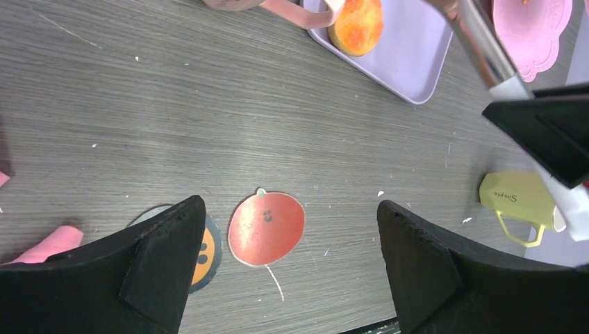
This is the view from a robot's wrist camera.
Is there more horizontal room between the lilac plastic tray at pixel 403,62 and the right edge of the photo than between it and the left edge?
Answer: no
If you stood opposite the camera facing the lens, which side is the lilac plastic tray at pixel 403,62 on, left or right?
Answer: left
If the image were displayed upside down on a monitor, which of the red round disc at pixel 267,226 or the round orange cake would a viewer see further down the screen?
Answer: the round orange cake
